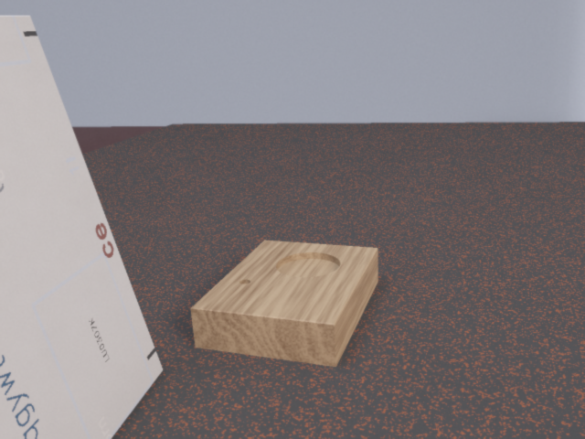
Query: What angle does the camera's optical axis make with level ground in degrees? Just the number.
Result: 18
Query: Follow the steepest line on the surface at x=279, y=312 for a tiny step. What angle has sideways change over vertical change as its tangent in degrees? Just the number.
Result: 89
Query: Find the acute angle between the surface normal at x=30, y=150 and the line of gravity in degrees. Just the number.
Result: 77
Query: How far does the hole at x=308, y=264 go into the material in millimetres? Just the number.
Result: 4
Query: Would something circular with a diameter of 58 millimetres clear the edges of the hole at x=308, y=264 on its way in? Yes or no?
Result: No
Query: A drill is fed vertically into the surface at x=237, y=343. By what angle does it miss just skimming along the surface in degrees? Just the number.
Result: 0
